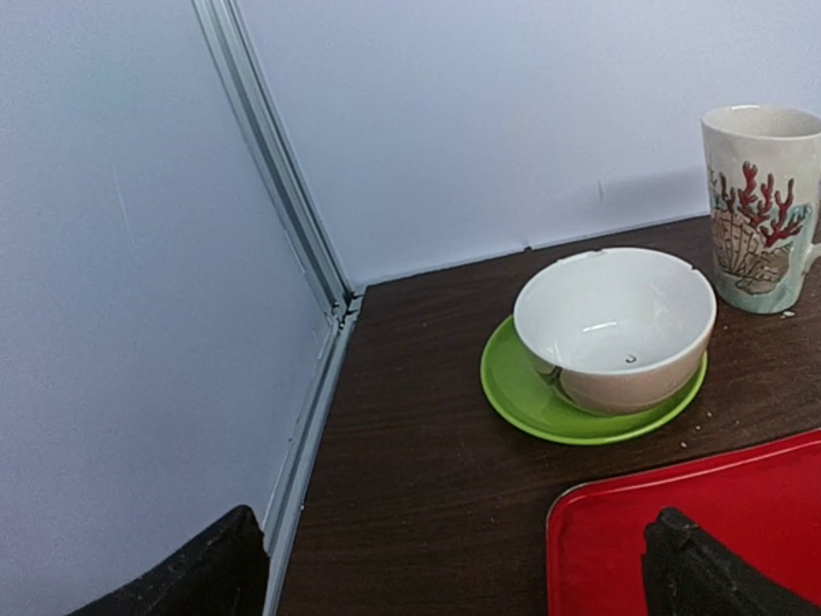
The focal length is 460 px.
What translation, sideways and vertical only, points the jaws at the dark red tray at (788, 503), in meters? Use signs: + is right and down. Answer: 0.175, 0.082
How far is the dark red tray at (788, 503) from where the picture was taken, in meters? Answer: 0.178
